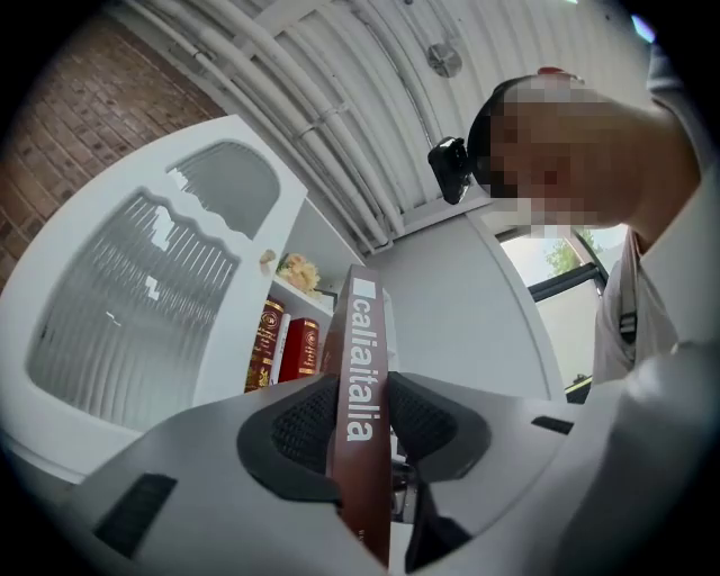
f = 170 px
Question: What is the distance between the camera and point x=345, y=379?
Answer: The camera sees point x=345, y=379 at a depth of 3.9 inches.

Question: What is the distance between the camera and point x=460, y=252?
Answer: The camera sees point x=460, y=252 at a depth of 46.9 inches.

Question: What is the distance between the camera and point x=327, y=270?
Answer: The camera sees point x=327, y=270 at a depth of 28.9 inches.

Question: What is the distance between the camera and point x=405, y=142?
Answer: The camera sees point x=405, y=142 at a depth of 41.5 inches.

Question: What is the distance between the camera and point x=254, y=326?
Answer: The camera sees point x=254, y=326 at a depth of 8.4 inches.

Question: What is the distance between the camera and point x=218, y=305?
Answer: The camera sees point x=218, y=305 at a depth of 7.1 inches.

